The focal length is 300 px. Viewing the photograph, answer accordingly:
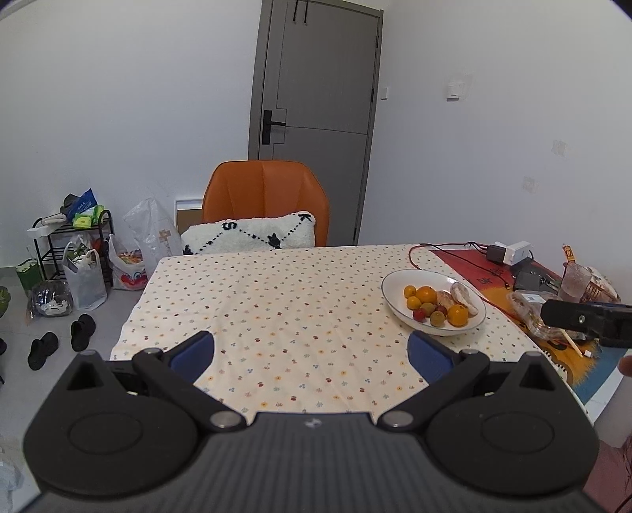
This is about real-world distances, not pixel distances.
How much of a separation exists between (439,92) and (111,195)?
84.66 inches

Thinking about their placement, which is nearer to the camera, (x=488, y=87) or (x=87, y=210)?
(x=488, y=87)

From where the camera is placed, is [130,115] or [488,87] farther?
[130,115]

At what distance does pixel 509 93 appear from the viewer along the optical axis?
0.85 meters

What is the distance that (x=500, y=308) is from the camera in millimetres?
536

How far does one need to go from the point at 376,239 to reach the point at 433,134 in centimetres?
90.0

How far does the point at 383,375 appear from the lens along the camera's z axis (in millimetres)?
374

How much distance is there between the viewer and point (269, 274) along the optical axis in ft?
1.99

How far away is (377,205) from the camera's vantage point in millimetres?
2044

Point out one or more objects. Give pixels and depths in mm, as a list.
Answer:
- white bowl [395,282]: 558 mm
- pillow [252,233]: 971 mm
- orange chair [264,197]: 1100 mm

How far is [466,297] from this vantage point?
0.49 metres

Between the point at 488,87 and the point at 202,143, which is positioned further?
the point at 202,143

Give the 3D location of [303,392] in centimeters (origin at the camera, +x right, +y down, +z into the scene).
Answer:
(-1.0, 16.0, 34.0)

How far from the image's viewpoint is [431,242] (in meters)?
1.50

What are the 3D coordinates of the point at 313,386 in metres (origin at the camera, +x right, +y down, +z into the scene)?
(0.001, 0.156, 0.350)

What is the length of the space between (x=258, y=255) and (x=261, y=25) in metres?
1.73

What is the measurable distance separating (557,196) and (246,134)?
177.9 cm

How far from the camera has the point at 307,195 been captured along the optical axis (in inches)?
43.31
